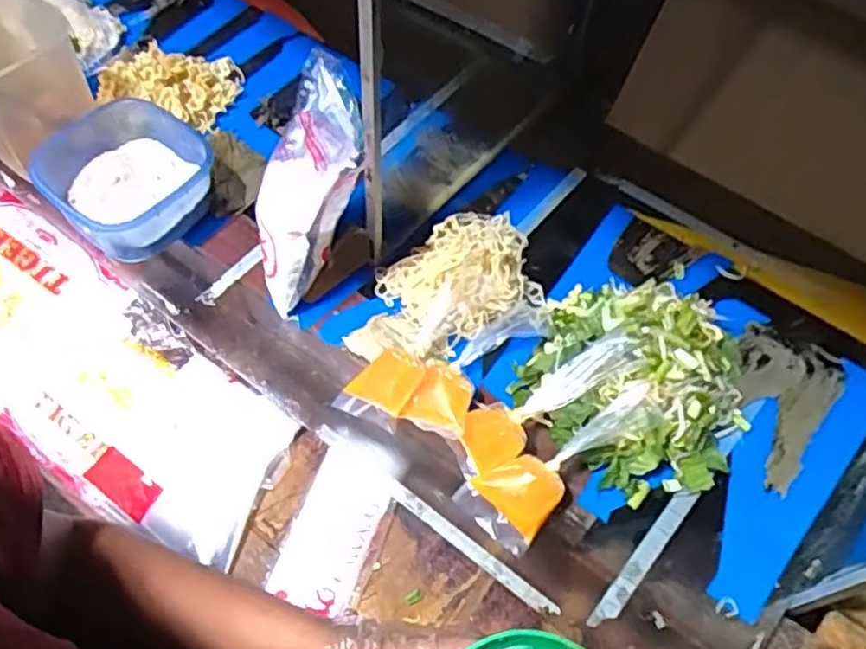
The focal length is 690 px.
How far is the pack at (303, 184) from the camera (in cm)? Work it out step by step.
Opposite edges: (321, 49), (283, 318)
Real size ≈ 19.7 cm
Size in the image = √((321 - 283)² + (318 - 49)²) = 272 px
Depth = focal length · real size / size in the image = 690 · 19.7 / 272 = 50.0 cm
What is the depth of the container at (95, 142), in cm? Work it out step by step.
Opposite edges: (69, 121), (184, 236)
Real size ≈ 13.3 cm
Size in the image = √((184 - 69)² + (236 - 121)²) = 163 px
Depth = focal length · real size / size in the image = 690 · 13.3 / 163 = 56.3 cm
